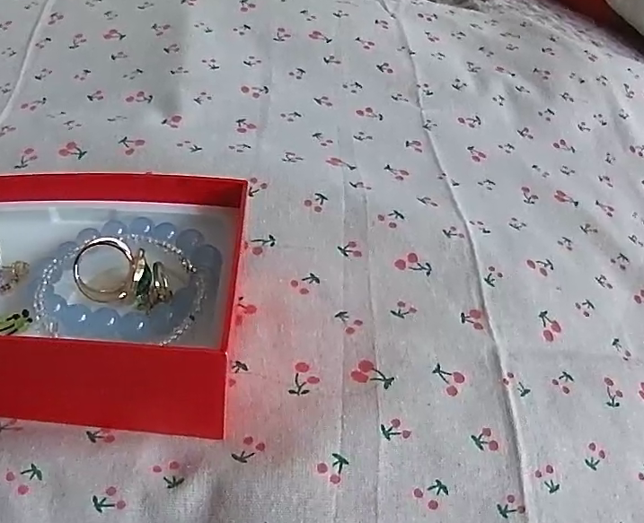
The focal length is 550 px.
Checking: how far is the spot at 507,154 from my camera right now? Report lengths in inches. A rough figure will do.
Roughly 15 in from the viewpoint.
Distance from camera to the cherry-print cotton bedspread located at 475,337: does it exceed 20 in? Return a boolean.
False
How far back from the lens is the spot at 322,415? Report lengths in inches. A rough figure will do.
Estimated at 8 in.
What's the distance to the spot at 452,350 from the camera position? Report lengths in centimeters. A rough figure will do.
The spot at 452,350 sits about 25 cm away.
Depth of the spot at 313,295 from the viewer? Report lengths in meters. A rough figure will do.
The depth is 0.26 m.
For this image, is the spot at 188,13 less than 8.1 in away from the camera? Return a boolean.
False
